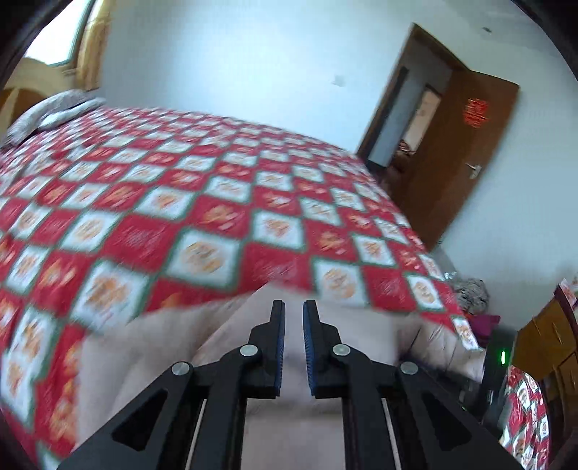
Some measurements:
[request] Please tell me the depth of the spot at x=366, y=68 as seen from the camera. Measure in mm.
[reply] 1392 millimetres or so.
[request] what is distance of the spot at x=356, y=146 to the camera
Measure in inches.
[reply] Close to 75.4 inches.
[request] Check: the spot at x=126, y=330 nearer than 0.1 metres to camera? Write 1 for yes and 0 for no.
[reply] 0
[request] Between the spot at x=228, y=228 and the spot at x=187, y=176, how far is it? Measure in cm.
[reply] ~18.0 centimetres
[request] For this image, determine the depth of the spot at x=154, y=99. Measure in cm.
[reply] About 130.2 centimetres from the camera.
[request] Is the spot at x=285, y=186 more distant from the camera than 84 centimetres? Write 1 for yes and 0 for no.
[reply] 0
